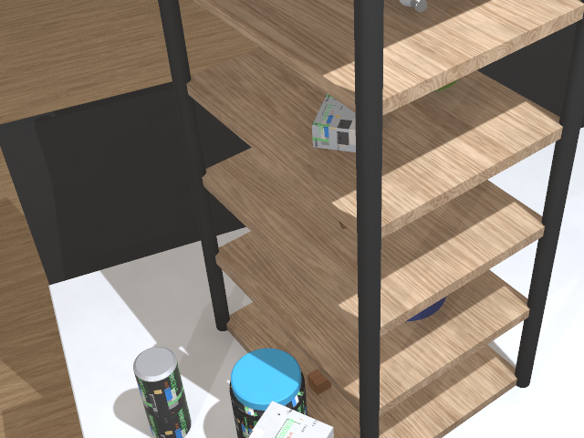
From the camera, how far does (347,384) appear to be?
97.0cm

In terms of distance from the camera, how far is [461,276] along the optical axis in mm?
899

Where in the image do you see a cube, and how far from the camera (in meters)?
(318, 381), 1.115 meters

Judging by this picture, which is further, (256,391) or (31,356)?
(31,356)

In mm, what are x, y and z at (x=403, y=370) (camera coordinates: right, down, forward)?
(128, 173, 980)

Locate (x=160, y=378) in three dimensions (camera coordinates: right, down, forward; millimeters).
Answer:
(-156, 188, 1015)

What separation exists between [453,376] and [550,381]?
0.426ft

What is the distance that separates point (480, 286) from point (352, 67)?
17.82 inches

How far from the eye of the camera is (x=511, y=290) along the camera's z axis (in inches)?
41.81

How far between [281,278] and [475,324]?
0.250 metres

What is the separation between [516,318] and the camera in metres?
1.031

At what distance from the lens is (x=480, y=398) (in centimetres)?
110.7

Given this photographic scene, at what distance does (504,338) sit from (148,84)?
211.0cm

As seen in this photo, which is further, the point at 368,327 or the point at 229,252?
the point at 229,252

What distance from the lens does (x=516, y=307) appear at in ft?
3.413

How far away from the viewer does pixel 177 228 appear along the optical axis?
1.566 m

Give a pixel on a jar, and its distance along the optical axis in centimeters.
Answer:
(265, 386), 97.7 centimeters

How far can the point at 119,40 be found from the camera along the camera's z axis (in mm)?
3285

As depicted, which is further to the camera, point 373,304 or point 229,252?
point 229,252
